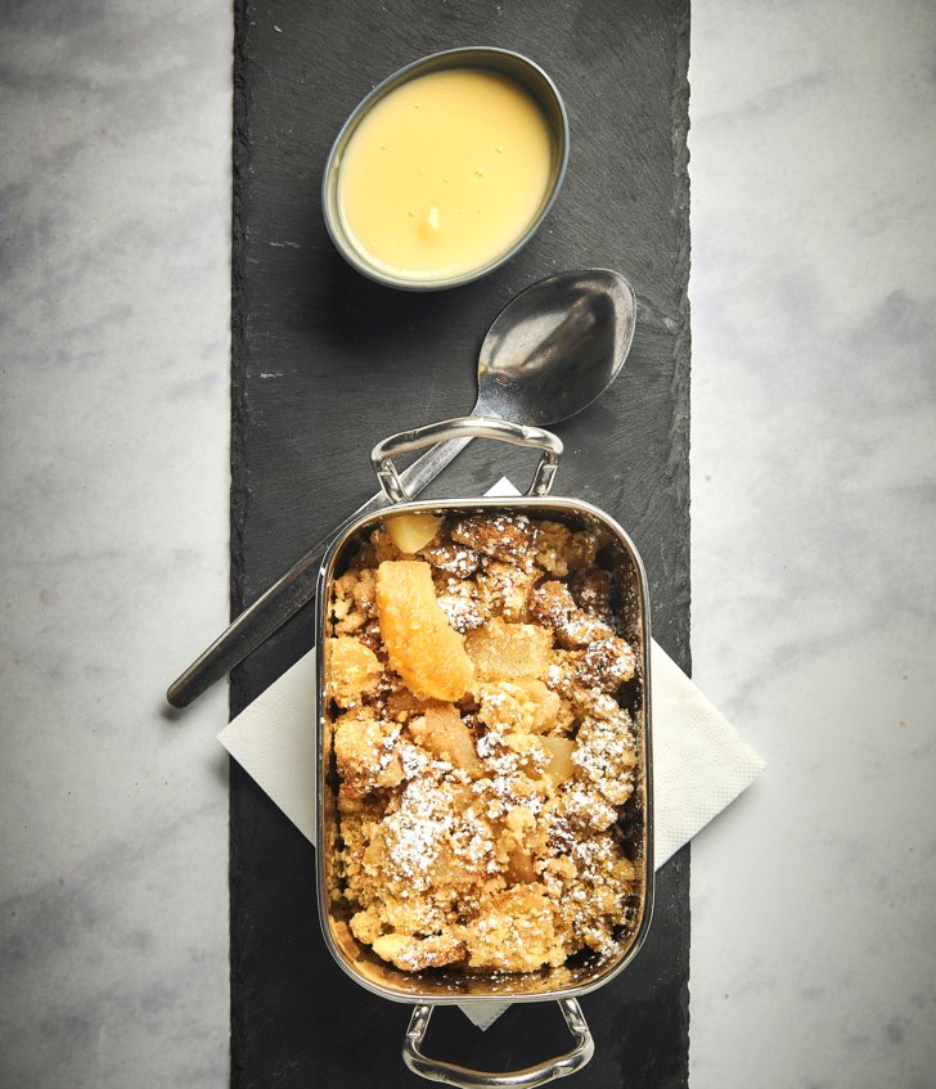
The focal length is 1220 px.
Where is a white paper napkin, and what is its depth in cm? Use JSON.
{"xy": [676, 755], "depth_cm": 38.2}
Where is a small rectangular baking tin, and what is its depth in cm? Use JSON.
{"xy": [640, 805], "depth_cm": 33.7}
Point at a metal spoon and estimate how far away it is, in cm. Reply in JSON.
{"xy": [513, 385], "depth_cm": 38.7}
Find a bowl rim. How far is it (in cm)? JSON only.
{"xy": [412, 73], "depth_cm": 36.1}
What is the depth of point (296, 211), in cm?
39.6
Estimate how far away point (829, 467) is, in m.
0.408
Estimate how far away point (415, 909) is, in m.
0.334
